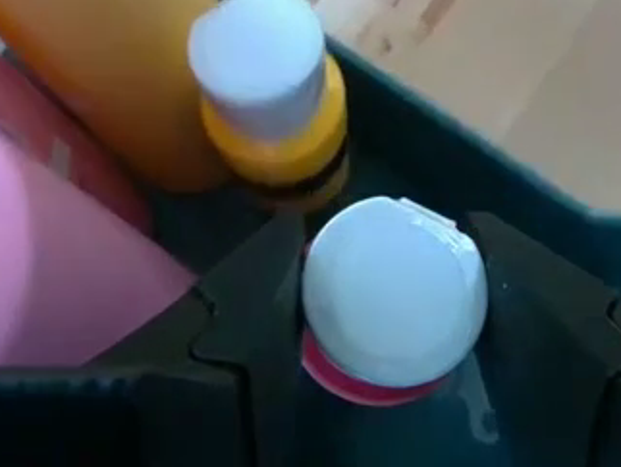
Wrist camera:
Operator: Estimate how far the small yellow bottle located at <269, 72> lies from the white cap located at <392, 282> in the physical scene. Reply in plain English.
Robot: That's roughly 0.049 m.
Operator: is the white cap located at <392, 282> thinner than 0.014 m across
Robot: nope
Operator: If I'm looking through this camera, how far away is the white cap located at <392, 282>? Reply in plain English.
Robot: I'd say 0.086 m.
